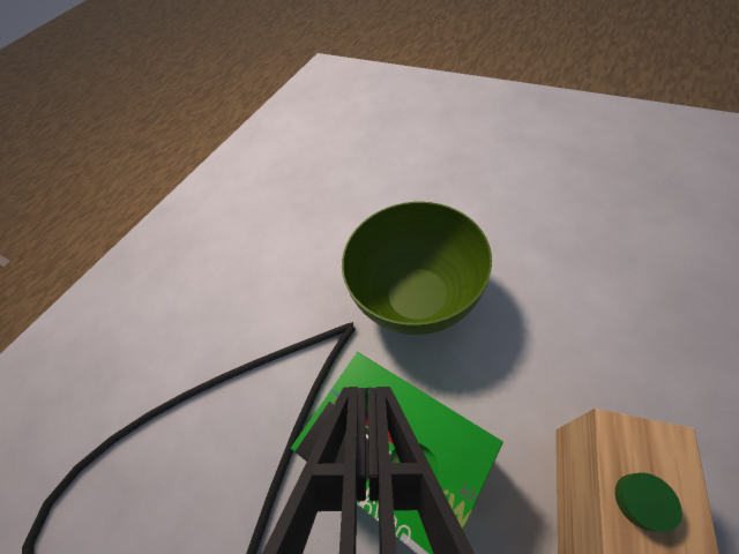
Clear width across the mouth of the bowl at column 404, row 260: 9.5 cm
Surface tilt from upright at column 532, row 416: 90 deg
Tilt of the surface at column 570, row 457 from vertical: 0 deg
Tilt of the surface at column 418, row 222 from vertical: 16 deg
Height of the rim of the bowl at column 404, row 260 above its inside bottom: 5.0 cm
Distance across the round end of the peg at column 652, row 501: 1.9 cm
